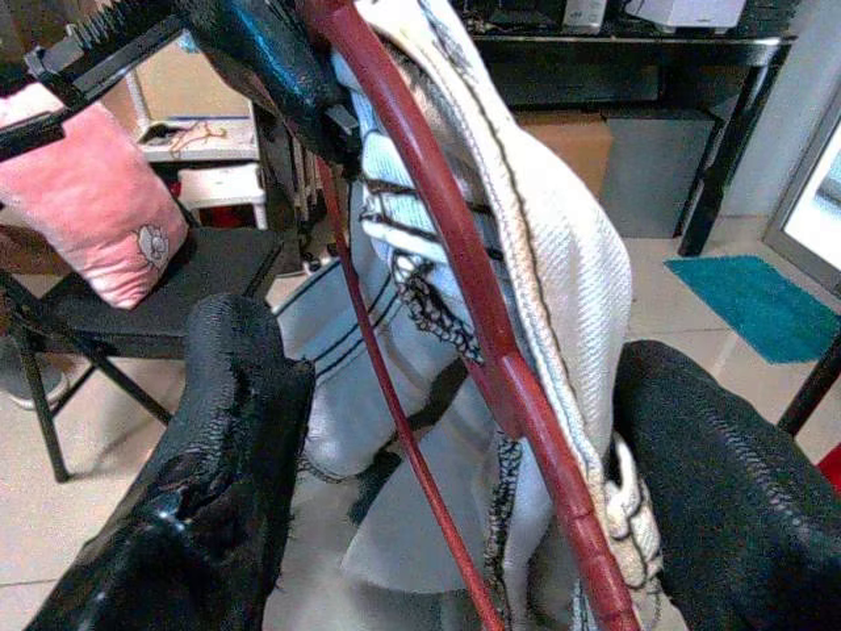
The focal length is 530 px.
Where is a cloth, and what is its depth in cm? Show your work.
Position in the image: (86, 189)
Endpoints: (54, 248), (144, 157)
Apparent span = sqrt((144 - 54)^2 + (248 - 157)^2) = 128 px
Physical span ≈ 20.9 cm
Depth = focal length * physical span / apparent span = 530 * 20.9 / 128 = 86.5 cm
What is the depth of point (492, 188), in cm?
7.1
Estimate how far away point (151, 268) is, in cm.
91.2
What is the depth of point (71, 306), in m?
0.900
